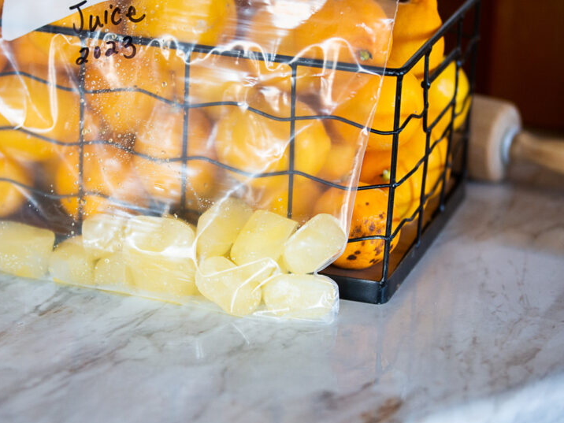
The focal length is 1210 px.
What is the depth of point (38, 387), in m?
0.603
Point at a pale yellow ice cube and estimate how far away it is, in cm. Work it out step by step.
Pixel: (161, 255)
Edges: (139, 216), (183, 294)
Size in the image = √((183 − 139)² + (294 − 216)²) = 90 px
Actual size ≈ 5.1 cm
Depth = focal length × actual size / size in the image = 1210 × 5.1 / 90 = 68.6 cm
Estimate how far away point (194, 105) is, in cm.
66.4
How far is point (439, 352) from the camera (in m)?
0.638
